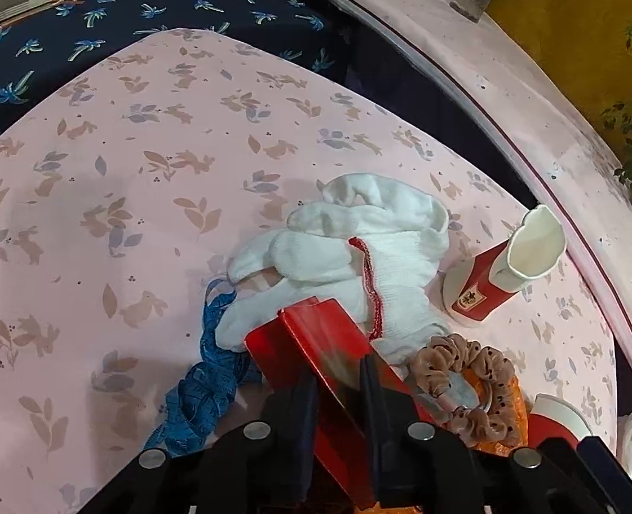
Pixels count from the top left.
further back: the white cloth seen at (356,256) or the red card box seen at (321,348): The white cloth
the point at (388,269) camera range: 18.5 centimeters
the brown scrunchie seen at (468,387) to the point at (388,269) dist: 8.2 centimeters
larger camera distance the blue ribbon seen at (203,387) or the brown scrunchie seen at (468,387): The brown scrunchie
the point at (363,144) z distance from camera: 29.4 centimeters
